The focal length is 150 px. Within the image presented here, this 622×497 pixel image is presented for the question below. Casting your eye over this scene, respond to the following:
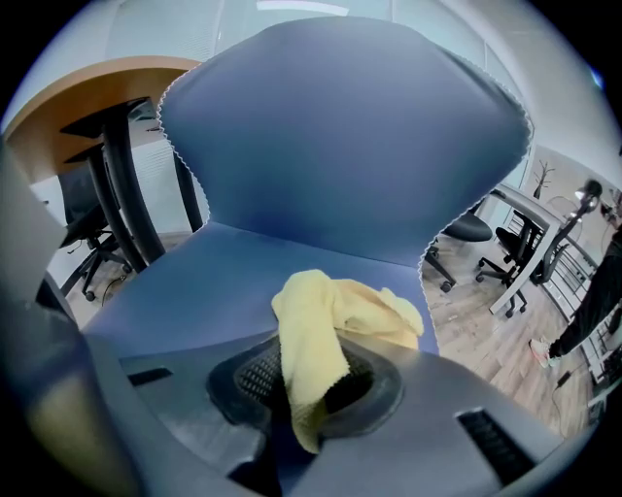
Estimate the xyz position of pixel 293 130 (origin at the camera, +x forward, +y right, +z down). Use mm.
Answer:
(127, -18, -128)

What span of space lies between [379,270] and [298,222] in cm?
11.9

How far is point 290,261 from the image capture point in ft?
0.585

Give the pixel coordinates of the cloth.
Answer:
(327, 326)

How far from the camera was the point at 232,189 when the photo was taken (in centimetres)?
18.6

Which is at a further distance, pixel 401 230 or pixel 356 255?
pixel 356 255

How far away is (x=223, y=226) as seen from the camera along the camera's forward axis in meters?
0.231

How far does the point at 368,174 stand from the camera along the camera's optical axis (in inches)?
5.18

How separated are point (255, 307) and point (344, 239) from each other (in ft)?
0.414

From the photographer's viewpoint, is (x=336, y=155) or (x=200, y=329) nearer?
(x=200, y=329)

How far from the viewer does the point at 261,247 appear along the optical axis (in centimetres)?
19.7

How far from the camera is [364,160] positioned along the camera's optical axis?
12.6 centimetres

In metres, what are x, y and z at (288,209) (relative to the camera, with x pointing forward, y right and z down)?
(0.180, -0.029, -0.055)

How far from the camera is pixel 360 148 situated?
12.1cm

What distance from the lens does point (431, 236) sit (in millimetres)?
150

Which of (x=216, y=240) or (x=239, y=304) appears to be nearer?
(x=239, y=304)

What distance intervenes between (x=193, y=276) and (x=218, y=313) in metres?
0.068

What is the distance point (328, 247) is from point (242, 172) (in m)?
0.150
